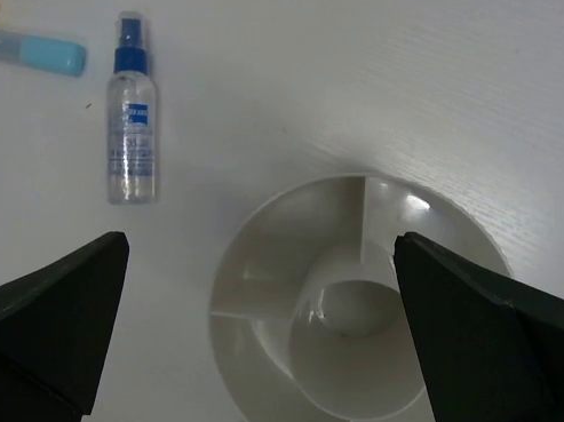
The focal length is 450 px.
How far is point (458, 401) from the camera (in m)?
0.103
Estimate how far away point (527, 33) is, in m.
0.282
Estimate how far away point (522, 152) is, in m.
0.284
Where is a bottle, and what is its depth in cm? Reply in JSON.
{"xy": [130, 89], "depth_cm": 30.8}
